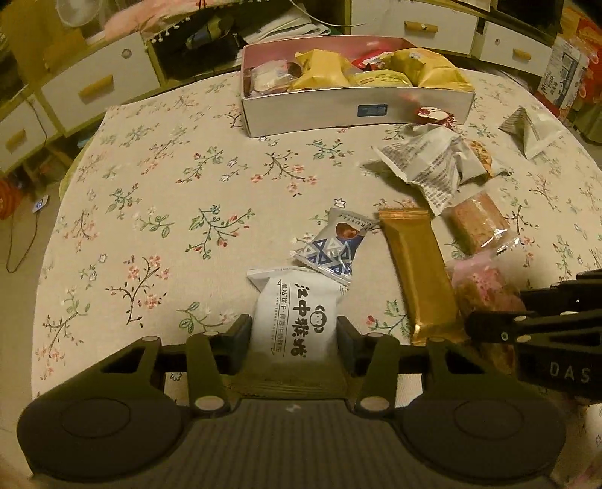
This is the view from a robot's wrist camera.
1. Depth reading at the surface at (452, 319)?
Approximately 14.5 cm
2. distance camera the surface at (438, 47)
Approximately 61.6 cm
3. please estimate depth for the white biscuit packet near (294, 319)
Approximately 13.8 cm
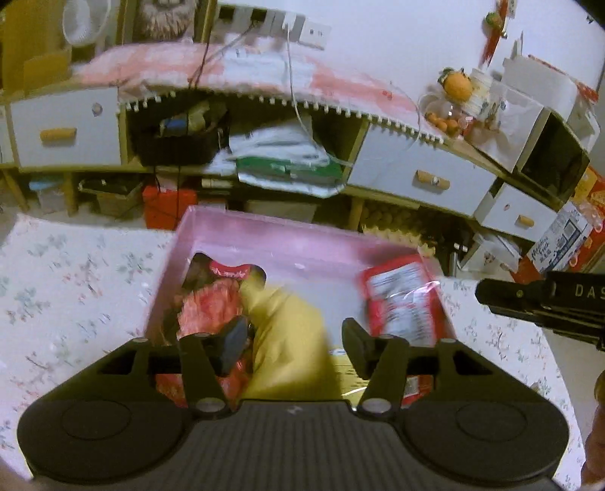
4. Depth reading at the red packet near (401, 302)?
Approximately 24.3 cm
5. distance camera the surface at (267, 210)
Approximately 74.5 cm
6. please estimate depth for the floral tablecloth near (76, 272)
Approximately 21.1 cm
